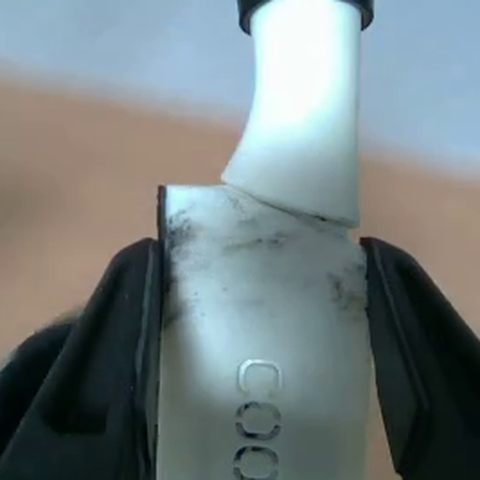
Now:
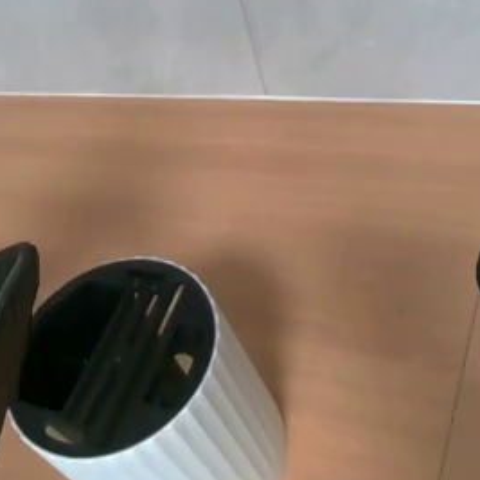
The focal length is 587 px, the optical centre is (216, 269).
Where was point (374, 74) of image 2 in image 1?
[409, 118]
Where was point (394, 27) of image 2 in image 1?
[443, 73]
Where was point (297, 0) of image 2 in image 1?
hidden
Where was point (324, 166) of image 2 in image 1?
hidden
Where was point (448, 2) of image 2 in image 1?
out of view
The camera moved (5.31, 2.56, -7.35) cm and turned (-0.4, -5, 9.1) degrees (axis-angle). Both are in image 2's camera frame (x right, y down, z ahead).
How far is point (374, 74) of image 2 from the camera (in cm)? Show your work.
Match in image 1: (409, 118)
Lens distortion: small
Corrected for the turn = (409, 118) rotated by (0.4, 5, -9.1) degrees = (440, 75)
Shift in x = 440 - 374 = 66 px
Pixels from centre = 440 - 216 = 224 px
Depth = (focal length * move right - pixels from centre * move ahead) / shift = (587 * 5.31 - 224 * (-7.35)) / 66 = (3116.97 - (-1646.4)) / 66 = 4763.37 / 66 = 72.2 cm
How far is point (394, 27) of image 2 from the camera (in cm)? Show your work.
Match in image 1: (443, 73)
Lens distortion: small
Corrected for the turn = (443, 73) rotated by (0.4, 5, -9.1) degrees = (468, 22)
Shift in x = 468 - 394 = 74 px
Pixels from centre = 468 - 216 = 252 px
Depth = (focal length * move right - pixels from centre * move ahead) / shift = (587 * 5.31 - 252 * (-7.35)) / 74 = (3116.97 - (-1852.2)) / 74 = 4969.17 / 74 = 67.2 cm
